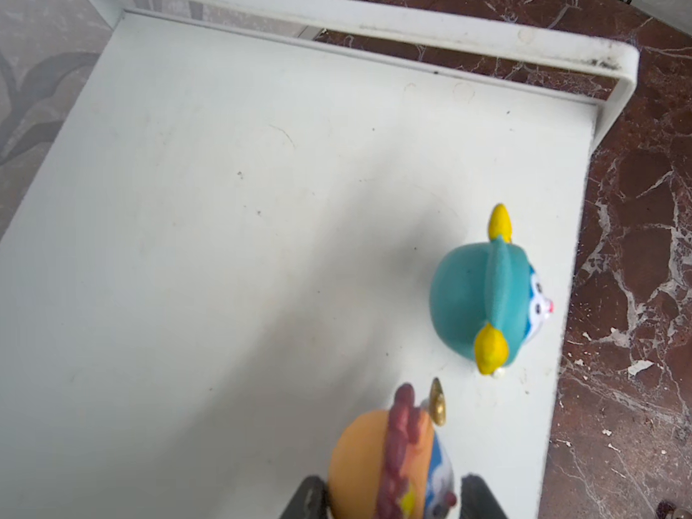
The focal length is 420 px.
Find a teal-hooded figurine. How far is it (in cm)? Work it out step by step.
Location: (489, 304)
Opposite edges: (445, 342), (528, 260)
Apparent size = √((528 - 445)² + (342 - 260)²) = 117 px
Physical size ≈ 2.6 cm
Depth = focal length × physical size / apparent size = 420 × 2.6 / 117 = 9.3 cm
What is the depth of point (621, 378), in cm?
44.2
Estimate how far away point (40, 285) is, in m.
0.14
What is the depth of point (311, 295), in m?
0.14
